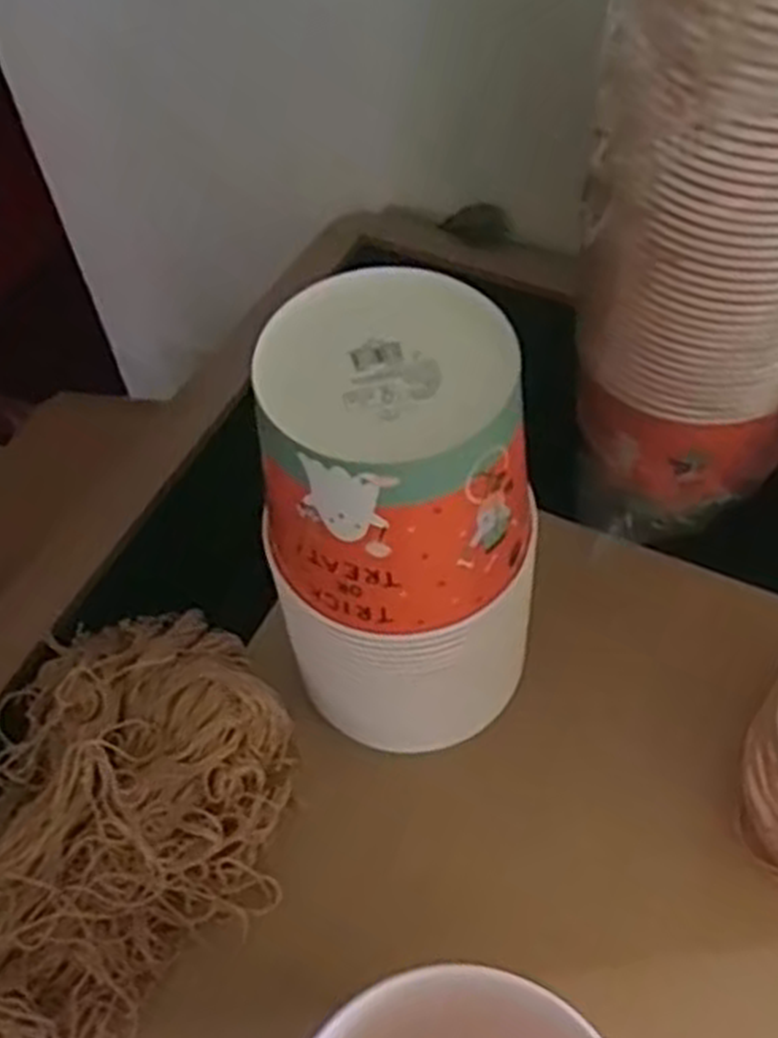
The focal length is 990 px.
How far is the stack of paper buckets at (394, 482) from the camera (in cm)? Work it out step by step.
Opposite edges: (378, 267), (416, 753)
True size: about 28.7 cm
Size in the image = sqrt((416 - 378)^2 + (753 - 267)^2) = 487 px
Depth = focal length * true size / size in the image = 990 * 28.7 / 487 = 58.3 cm
